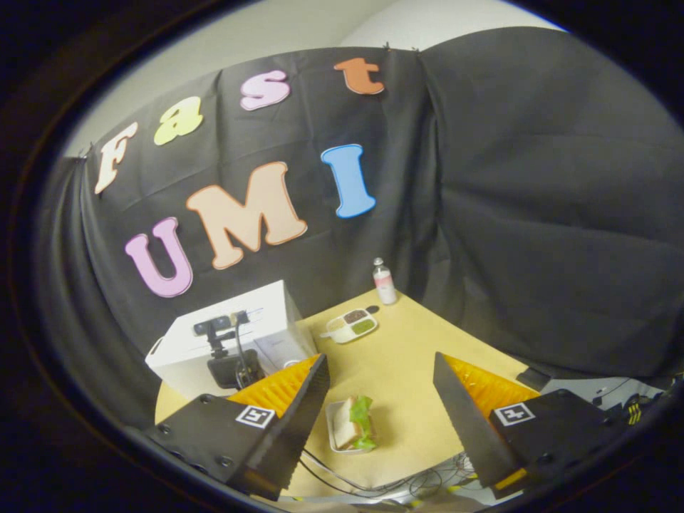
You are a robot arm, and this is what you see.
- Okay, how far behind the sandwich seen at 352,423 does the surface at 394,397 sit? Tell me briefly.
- Depth difference is 130 mm.
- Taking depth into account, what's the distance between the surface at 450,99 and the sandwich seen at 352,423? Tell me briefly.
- It comes to 1186 mm.
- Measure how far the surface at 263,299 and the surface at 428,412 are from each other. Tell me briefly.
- That's roughly 498 mm.
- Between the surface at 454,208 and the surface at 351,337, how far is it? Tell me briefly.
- Just about 712 mm.
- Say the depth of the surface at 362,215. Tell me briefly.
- Close to 835 mm.
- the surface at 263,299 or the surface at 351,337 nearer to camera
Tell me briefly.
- The surface at 263,299 sits closer.
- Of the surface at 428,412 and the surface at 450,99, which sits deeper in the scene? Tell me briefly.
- That would be the surface at 450,99.
